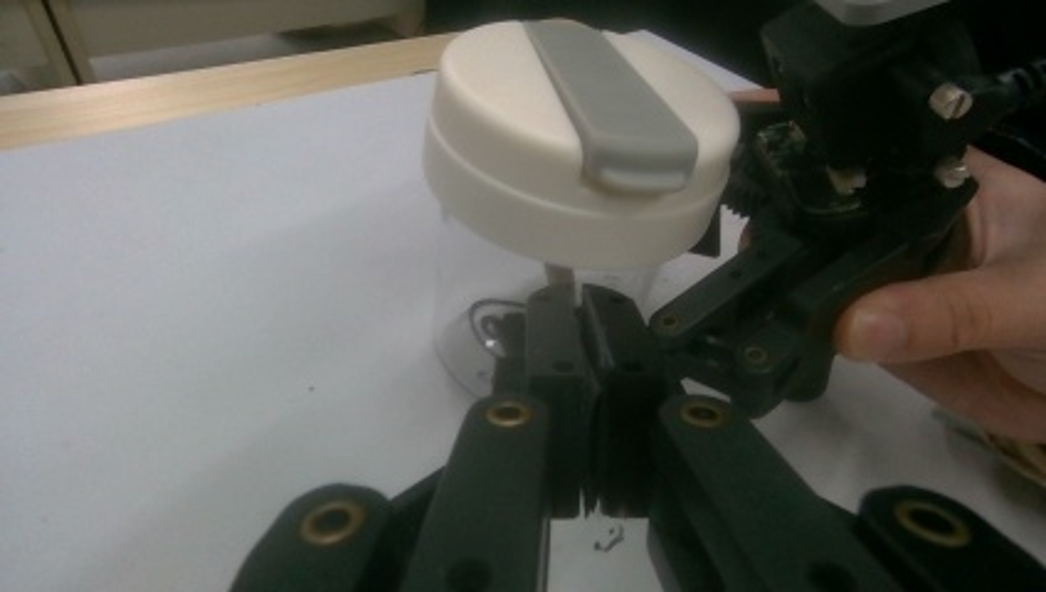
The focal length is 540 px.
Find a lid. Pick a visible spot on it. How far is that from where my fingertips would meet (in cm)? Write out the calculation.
Where the fingertips would meet: pixel (568, 331), depth ≈ 11.4 cm
Lid: pixel (583, 129), depth ≈ 11.2 cm
Forward = object depth - fingertip depth = 11.2 - 11.4 = -0.2 cm
Right of the fingertips ≈ 0.3 cm
Down from the fingertips ≈ -4.3 cm
Total distance = √(forward² + right² + down²) = √((-0.2)² + 0.3² + (-4.3)²) = 4.3 cm
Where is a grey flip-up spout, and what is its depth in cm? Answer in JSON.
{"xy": [637, 139], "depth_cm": 11.0}
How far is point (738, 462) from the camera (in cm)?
6.2
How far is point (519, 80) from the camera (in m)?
0.128
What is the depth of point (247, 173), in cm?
26.9
